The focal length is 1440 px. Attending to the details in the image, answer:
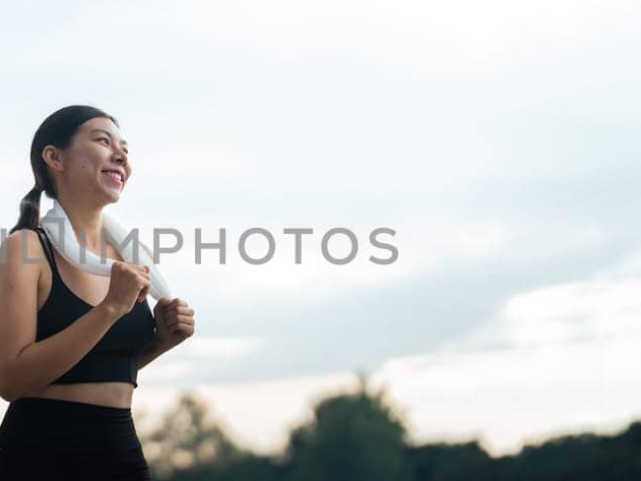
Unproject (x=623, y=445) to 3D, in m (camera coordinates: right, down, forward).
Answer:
(12.10, 8.27, 59.59)

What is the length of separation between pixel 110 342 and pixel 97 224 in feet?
1.33

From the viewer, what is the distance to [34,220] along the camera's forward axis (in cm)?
407

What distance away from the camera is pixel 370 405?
72530mm

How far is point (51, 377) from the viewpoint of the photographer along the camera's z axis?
3.78m

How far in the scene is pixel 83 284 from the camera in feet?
13.2

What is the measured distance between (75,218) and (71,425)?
62 centimetres

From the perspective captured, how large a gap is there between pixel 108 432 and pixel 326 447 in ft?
220

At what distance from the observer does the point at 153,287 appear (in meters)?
4.16

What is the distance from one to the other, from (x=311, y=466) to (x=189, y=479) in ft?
28.6

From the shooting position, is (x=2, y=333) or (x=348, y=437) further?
(x=348, y=437)

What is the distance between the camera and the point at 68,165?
412 centimetres

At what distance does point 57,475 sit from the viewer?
3.86m

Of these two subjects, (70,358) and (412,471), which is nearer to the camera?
(70,358)

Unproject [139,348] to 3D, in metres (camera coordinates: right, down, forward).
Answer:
(-0.52, 0.31, 4.10)

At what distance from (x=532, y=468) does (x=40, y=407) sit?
61.7m

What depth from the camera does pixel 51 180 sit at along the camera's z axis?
13.7 ft

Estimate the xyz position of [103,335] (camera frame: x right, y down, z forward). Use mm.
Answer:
(-570, 248, 3735)

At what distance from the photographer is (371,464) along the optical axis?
69252 millimetres

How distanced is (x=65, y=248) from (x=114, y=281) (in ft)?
1.24

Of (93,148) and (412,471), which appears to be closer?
(93,148)
